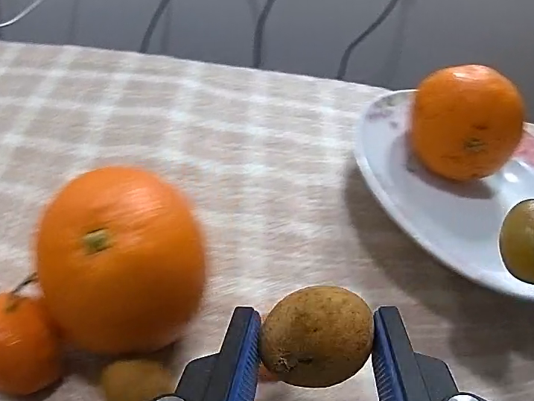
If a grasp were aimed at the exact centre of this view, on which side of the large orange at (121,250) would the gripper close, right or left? right
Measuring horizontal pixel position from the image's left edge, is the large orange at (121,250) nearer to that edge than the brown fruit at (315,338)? yes
